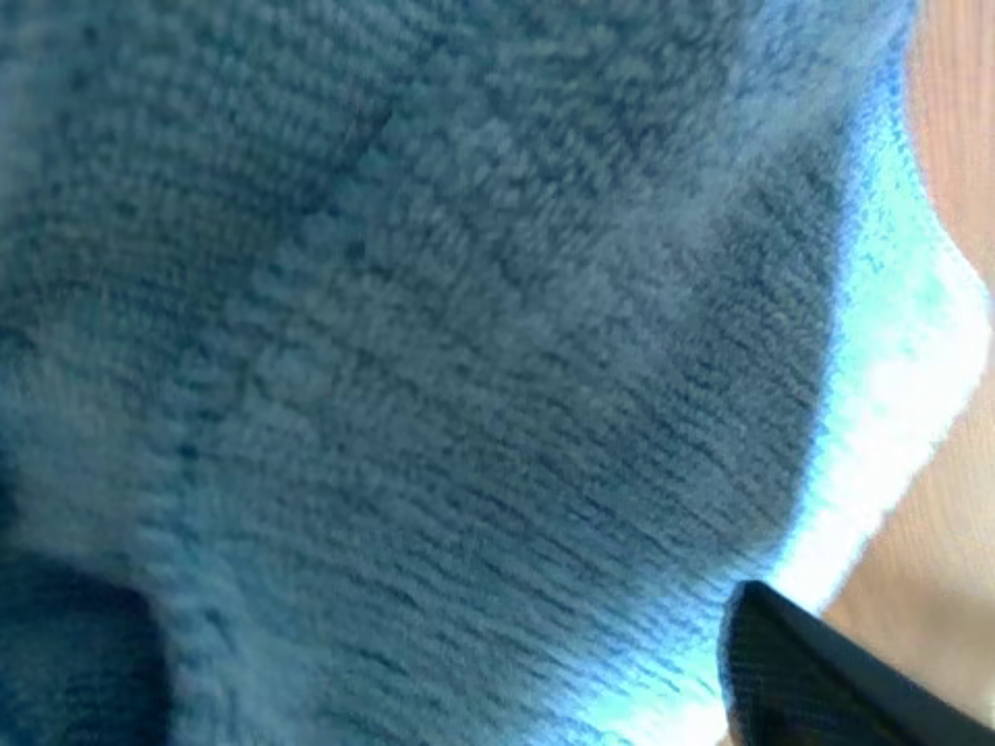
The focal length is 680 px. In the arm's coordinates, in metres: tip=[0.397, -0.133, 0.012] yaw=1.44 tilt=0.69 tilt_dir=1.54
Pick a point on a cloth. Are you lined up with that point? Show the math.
Cloth: pixel (438, 303)
Where the gripper would land if lowered straight down: (382, 542)
Error right in the image: about 0.001 m
Error up in the image: about 0.044 m
Image right, in the arm's axes = (cos(yaw), sin(yaw)) = (cos(1.44), sin(1.44)) = (0.130, 0.991)
Image up, in the arm's axes = (-sin(yaw), cos(yaw)) = (-0.991, 0.130)
Move = error right * image right + error up * image up = 0.001 * (0.130, 0.991) + 0.044 * (-0.991, 0.130) = (-0.043, 0.007) m
Goal = tip + move = (0.397, -0.133) + (-0.043, 0.007) = (0.354, -0.126) m
Distance to move = sqrt((-0.043)^2 + 0.007^2) = 0.044 m
Lined up (within 0.02 m)? 0.044 >= 0.02, so no
